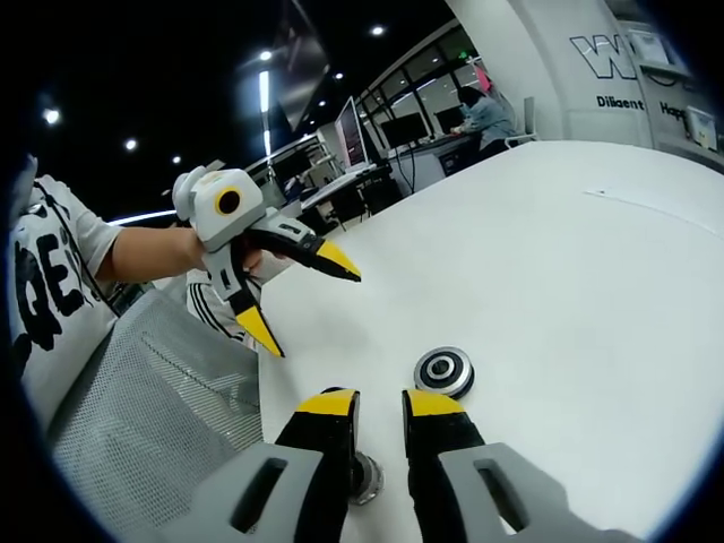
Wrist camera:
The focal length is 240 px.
[request] Out of the spot at (407, 405) and the spot at (324, 369), which is closer in?
[reply] The spot at (407, 405)
[request] Answer this for the image: the spot at (561, 257) closer to the camera than the spot at (396, 429)? (Y/N)
[reply] N
[request] How far is the spot at (545, 251) from where the picture was taken?
[reply] 22.3 centimeters
[request] In this image, is the spot at (382, 225) over 90 centimeters away from the camera? (Y/N)
[reply] N
[request] Please tell me the depth of the spot at (252, 130) as seen from the camera.
[reply] 323.9 centimeters
[request] Find the real distance, not the image one, between the spot at (324, 369) and the spot at (545, 251).
[reply] 27.8 centimeters
